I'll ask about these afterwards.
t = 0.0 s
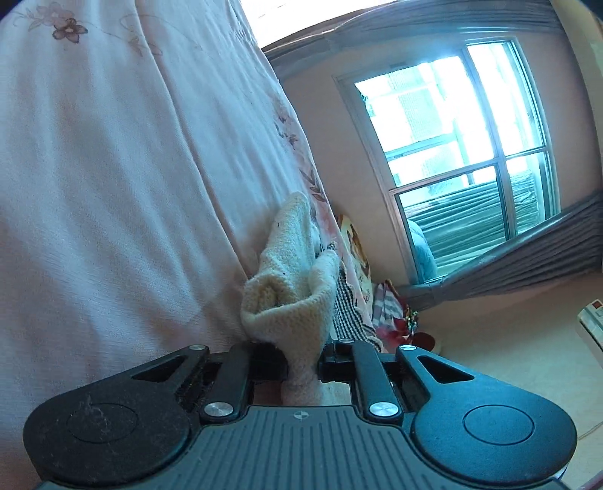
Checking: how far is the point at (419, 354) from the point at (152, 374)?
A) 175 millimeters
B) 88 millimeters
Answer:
B)
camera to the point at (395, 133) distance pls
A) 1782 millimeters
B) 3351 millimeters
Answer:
A)
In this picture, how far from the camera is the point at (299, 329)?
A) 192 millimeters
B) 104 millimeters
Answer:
B)
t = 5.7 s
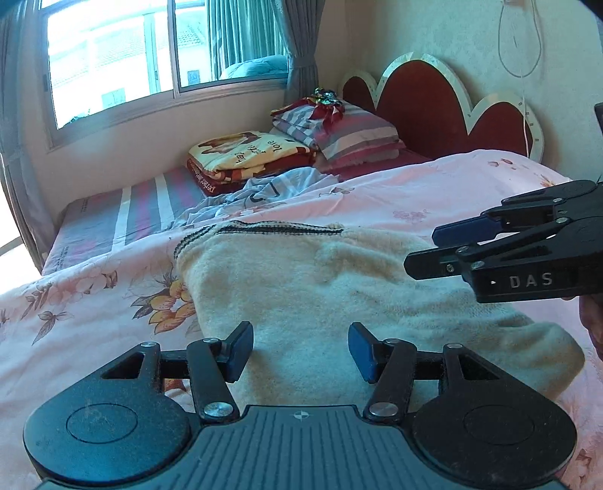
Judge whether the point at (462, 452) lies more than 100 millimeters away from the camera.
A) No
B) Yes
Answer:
A)
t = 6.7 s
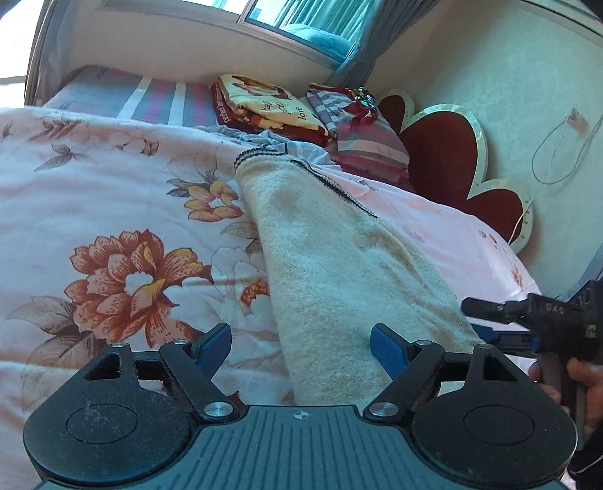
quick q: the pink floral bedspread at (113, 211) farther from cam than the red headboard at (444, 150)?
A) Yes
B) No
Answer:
B)
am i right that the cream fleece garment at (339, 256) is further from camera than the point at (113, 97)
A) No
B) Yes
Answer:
A)
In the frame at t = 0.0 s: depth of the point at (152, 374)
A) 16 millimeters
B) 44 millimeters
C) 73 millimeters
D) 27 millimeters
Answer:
C)
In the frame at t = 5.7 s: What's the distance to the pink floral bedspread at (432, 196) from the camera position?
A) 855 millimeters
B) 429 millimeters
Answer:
B)
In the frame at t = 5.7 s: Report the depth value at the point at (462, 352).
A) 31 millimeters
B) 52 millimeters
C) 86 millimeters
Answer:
C)
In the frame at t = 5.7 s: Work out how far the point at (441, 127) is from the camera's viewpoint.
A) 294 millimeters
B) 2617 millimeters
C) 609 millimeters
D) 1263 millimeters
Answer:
D)
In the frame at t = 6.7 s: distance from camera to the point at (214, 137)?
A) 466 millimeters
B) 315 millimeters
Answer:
B)
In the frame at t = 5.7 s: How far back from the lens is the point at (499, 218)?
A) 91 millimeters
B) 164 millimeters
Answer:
B)
